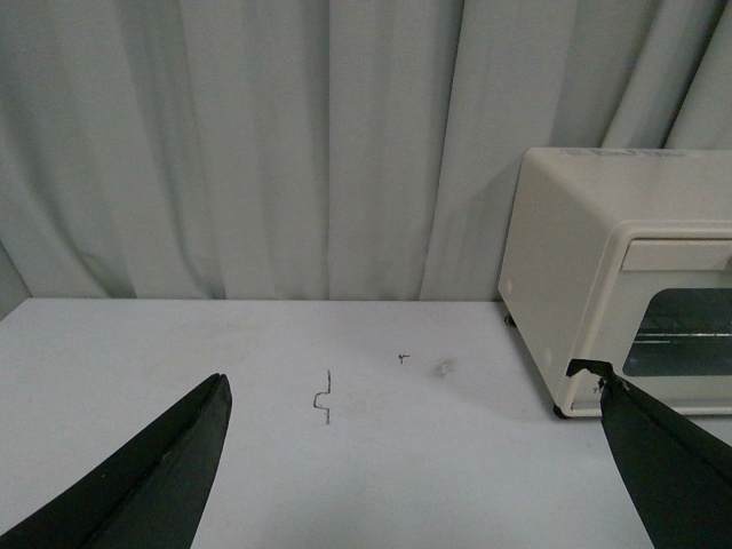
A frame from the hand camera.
Prompt: What's the depth to point column 589, row 104?
Response: 18.6 inches

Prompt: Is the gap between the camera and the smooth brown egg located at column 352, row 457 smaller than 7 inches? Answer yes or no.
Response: No smooth brown egg in view

Prompt: Locate the oven and estimate the distance from the camera (inches).
Response: column 583, row 263, 13.9 inches

